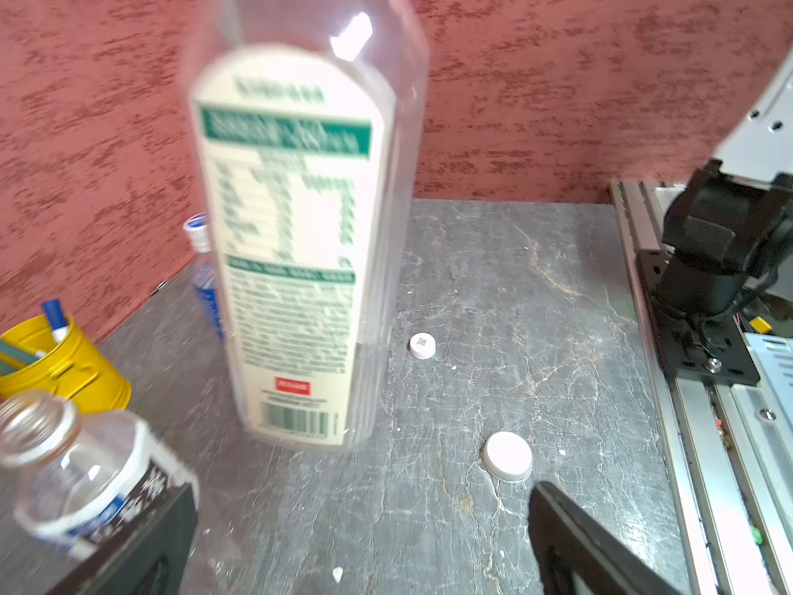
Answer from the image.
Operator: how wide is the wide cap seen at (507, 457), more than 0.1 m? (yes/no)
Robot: no
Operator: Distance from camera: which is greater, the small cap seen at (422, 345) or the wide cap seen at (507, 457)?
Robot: the small cap
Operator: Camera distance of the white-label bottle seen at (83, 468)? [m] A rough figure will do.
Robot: 0.17 m
